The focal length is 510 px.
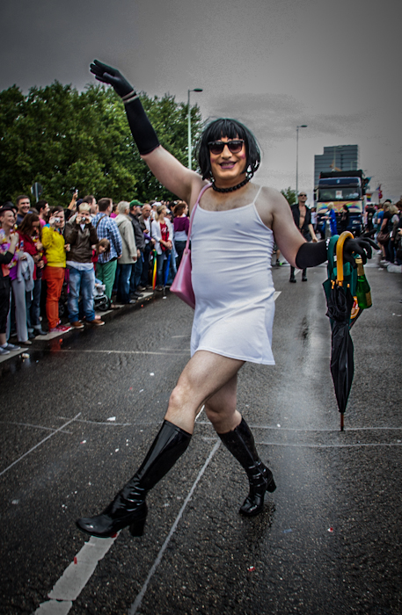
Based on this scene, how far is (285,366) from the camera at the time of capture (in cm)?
559

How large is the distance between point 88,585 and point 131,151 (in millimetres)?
42445

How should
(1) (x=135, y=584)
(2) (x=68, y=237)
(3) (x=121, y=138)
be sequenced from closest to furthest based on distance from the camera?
(1) (x=135, y=584) < (2) (x=68, y=237) < (3) (x=121, y=138)

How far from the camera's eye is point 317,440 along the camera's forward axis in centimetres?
366

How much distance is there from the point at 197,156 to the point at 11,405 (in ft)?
10.1

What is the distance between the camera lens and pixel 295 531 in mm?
2576

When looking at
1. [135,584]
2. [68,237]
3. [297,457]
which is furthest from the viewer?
[68,237]

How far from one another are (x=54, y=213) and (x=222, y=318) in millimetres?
5931

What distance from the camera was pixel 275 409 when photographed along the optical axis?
14.0 feet

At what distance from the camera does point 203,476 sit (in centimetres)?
312

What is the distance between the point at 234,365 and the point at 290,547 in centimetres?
93

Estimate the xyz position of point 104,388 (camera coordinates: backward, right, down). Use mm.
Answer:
(-4980, -941, 791)

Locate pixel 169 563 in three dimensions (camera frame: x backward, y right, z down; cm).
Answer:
(-232, -14, 116)

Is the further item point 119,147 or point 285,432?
point 119,147

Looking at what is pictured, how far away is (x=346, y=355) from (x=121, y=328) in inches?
219

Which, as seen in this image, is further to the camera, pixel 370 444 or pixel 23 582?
pixel 370 444

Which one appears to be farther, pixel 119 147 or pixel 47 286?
pixel 119 147

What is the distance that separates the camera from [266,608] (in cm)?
207

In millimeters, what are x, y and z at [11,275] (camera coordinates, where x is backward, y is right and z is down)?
(-6754, -2494, -423)

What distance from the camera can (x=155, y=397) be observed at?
15.3 ft

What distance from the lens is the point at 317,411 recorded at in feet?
13.9

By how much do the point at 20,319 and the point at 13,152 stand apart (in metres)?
30.0

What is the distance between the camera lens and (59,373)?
5566mm
